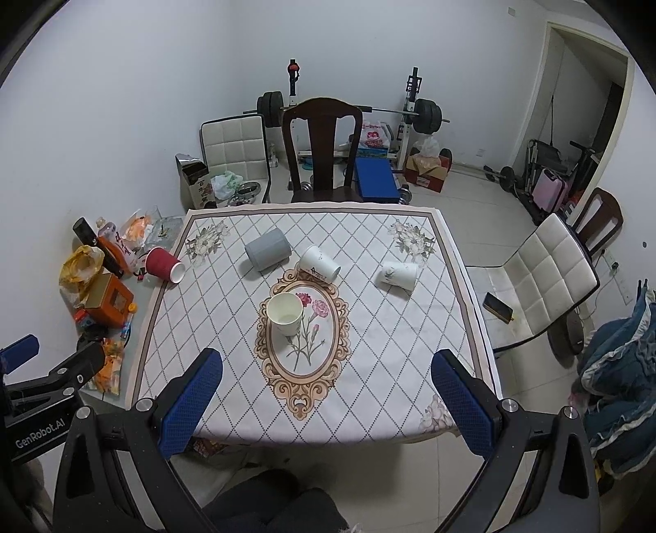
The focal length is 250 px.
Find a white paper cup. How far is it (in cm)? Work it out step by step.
Pixel: (315, 261)
Opposite edges: (303, 254), (338, 274)
Size in the image = sqrt((338 - 303)^2 + (274 - 254)^2) = 40 px
True size ≈ 9.8 cm
Depth = focal length * true size / size in the image = 250 * 9.8 / 40 = 61.2 cm
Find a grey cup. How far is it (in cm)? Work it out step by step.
Pixel: (269, 249)
Opposite edges: (250, 260), (286, 240)
Size in the image = sqrt((286 - 250)^2 + (260 - 240)^2) = 41 px
True size ≈ 10.5 cm
Depth = focal length * true size / size in the image = 250 * 10.5 / 41 = 64.0 cm
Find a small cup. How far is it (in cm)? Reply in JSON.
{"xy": [162, 265], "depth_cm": 59.5}
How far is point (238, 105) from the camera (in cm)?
174.1
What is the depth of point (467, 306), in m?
0.602
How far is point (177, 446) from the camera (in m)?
0.066
